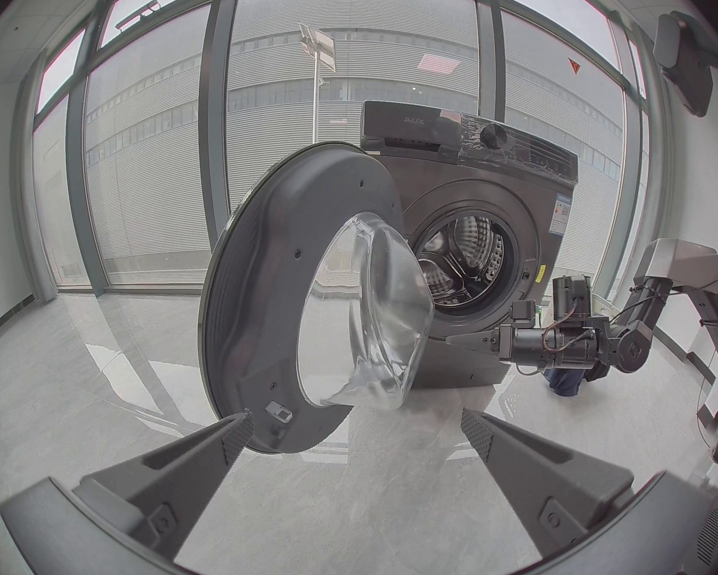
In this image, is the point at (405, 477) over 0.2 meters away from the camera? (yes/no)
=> yes
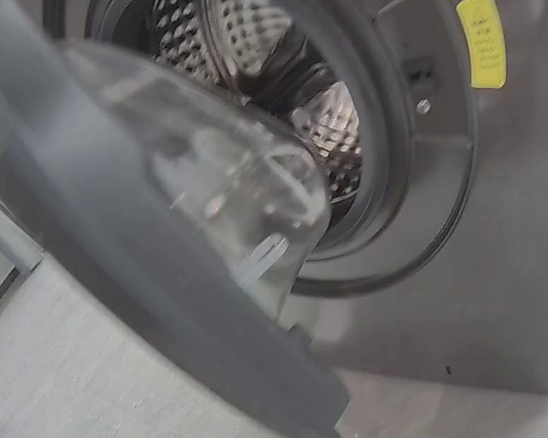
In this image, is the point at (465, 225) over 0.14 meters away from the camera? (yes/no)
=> yes
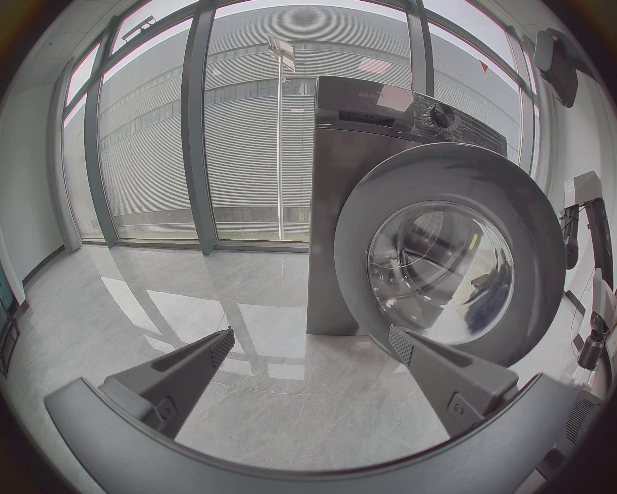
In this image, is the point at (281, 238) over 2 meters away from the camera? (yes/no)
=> no
